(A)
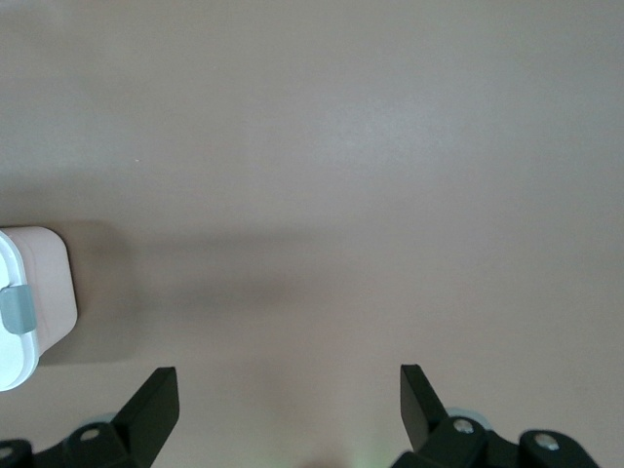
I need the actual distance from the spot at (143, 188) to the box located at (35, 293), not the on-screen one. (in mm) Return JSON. {"estimate_mm": 217}
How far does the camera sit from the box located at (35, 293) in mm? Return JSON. {"estimate_mm": 532}
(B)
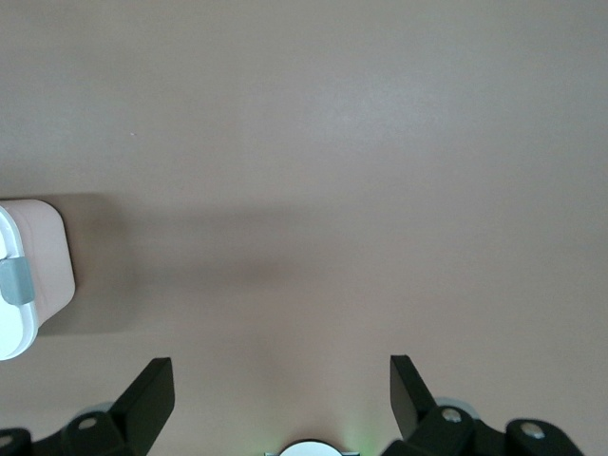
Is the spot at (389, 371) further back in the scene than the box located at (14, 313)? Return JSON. {"estimate": true}
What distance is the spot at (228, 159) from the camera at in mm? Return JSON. {"estimate_mm": 601}
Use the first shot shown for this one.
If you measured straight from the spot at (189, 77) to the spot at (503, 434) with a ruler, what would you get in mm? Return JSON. {"estimate_mm": 821}
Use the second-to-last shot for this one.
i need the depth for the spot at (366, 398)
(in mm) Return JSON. {"estimate_mm": 676}
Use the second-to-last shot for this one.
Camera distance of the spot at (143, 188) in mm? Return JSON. {"estimate_mm": 622}
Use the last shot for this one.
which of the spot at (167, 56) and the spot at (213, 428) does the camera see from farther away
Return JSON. {"estimate": "spot at (213, 428)"}
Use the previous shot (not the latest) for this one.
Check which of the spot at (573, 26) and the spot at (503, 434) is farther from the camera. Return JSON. {"estimate": "spot at (503, 434)"}
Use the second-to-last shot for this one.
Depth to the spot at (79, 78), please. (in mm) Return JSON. {"estimate_mm": 595}
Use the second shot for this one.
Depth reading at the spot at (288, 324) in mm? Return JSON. {"estimate_mm": 661}
